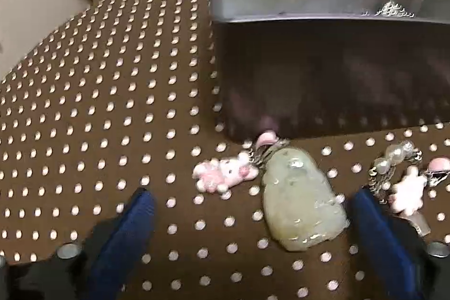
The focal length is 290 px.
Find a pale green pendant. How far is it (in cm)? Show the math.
Location: (303, 201)
Edges: (263, 212), (328, 180)
Span in pixels = √((328 − 263)² + (212 − 180)²) = 72 px
Real span ≈ 2.9 cm
Distance from the camera = focal length × real span / span in pixels = 290 × 2.9 / 72 = 11.7 cm
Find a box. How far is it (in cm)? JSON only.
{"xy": [348, 77], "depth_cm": 10.6}
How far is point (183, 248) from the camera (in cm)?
10.6
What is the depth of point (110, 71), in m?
0.163
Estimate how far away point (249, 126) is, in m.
0.126
